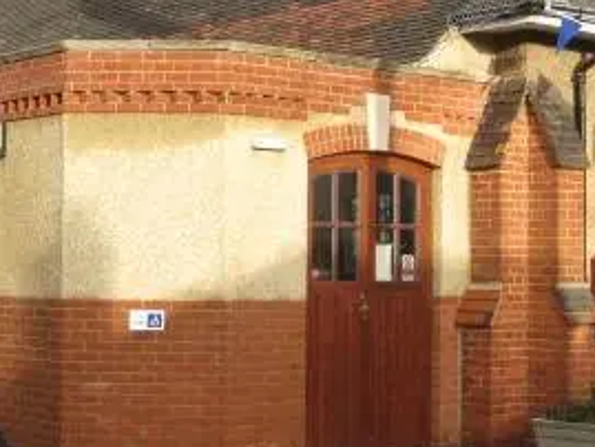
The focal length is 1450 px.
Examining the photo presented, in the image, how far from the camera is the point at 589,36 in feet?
47.1

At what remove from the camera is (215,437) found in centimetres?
1207

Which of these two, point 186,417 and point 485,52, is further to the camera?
point 485,52

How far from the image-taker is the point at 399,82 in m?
13.4

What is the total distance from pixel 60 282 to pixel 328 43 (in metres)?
4.53

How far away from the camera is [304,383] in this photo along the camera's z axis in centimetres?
1271

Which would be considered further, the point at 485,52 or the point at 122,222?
the point at 485,52

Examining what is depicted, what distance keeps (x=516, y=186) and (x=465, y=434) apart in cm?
240

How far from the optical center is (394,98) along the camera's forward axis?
44.1 ft

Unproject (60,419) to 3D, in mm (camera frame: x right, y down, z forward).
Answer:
(-1977, 1633, 12143)

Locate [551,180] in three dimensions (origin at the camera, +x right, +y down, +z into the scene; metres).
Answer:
(2.43, -0.42, 14.05)

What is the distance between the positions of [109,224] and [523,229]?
416 cm

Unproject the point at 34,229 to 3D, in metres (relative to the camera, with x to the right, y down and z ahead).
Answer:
(-2.33, 0.05, 12.76)

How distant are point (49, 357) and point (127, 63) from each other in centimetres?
260

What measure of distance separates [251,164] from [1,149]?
2489 millimetres

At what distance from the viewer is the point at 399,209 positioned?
1371cm

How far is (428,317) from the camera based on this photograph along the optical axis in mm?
13916

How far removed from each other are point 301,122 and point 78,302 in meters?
2.49

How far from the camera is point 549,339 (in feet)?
46.2

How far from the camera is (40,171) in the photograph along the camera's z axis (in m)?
12.7
